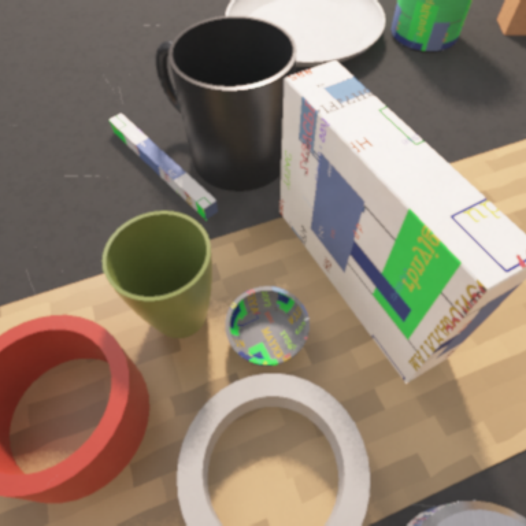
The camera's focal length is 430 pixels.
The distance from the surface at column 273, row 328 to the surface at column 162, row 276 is 3.3 inches.
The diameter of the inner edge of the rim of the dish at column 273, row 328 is 1.9 inches.
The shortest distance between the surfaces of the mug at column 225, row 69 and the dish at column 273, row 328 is 4.1 inches.
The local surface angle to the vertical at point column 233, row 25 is 0 deg.
